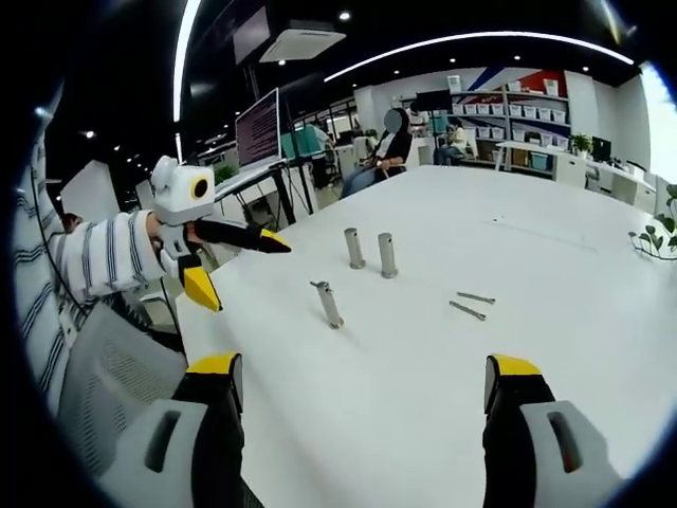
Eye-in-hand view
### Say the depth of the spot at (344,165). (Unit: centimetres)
403.8

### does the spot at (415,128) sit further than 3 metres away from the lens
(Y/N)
Y

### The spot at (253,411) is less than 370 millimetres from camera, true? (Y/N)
Y

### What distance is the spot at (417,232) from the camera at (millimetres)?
432

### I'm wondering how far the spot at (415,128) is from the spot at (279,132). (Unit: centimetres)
391.1

